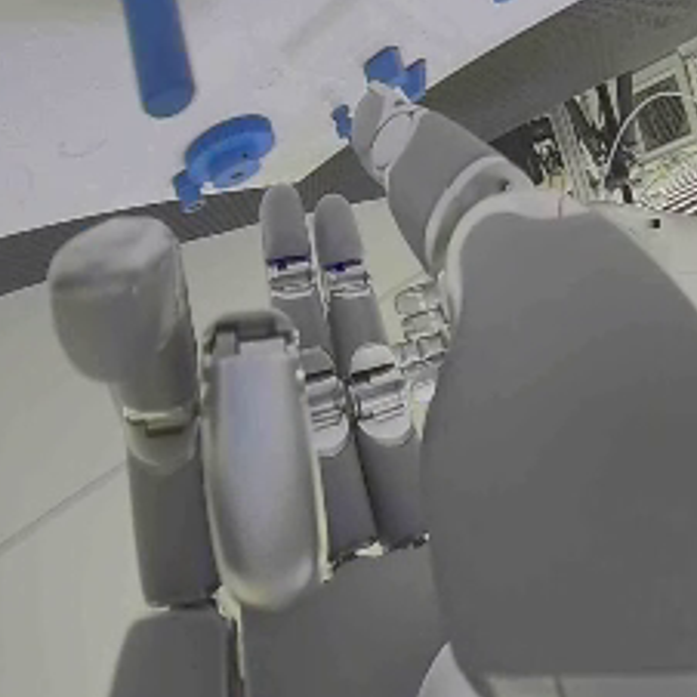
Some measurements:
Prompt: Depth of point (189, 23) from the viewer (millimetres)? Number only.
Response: 141

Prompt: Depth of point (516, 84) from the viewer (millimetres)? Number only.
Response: 398

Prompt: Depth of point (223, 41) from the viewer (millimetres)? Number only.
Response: 164

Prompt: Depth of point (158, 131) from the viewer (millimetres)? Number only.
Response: 213

